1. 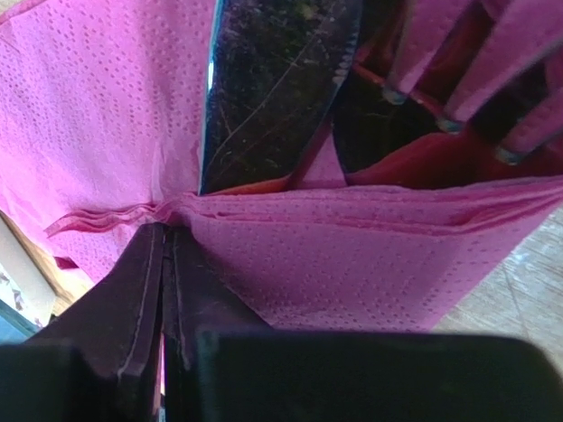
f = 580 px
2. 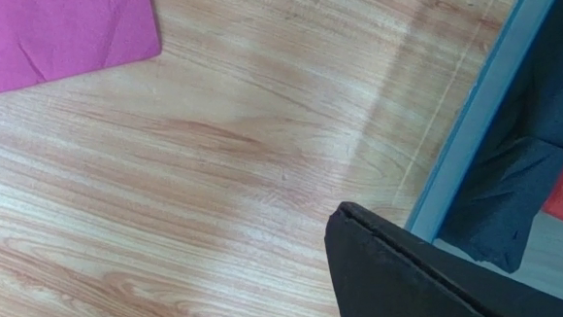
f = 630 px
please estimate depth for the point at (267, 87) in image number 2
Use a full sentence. The distance from the camera to the point at (267, 87) in image number 2 is 30.3 cm.
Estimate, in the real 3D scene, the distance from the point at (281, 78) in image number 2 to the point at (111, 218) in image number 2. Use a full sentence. The point at (281, 78) in image number 2 and the point at (111, 218) in image number 2 are 10.9 cm apart.
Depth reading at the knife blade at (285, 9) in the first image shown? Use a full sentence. Looking through the camera, the knife blade at (285, 9) in the first image shown is about 7.4 cm away.
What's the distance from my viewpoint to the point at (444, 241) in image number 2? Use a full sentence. Measured from the camera, the point at (444, 241) in image number 2 is 28.4 cm away.
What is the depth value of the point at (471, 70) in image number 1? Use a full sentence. The point at (471, 70) in image number 1 is at a depth of 7.0 cm.
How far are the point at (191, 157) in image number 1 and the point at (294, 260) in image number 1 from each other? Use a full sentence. A string stretched from the point at (191, 157) in image number 1 to the point at (294, 260) in image number 1 would measure 2.8 cm.
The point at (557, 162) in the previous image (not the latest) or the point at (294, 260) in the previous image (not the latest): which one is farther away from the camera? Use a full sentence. Measured from the camera, the farther of the point at (557, 162) in the previous image (not the latest) and the point at (294, 260) in the previous image (not the latest) is the point at (294, 260) in the previous image (not the latest).
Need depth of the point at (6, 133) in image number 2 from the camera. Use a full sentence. The estimated depth of the point at (6, 133) in image number 2 from the camera is 29.3 cm.
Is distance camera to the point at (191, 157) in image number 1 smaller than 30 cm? yes
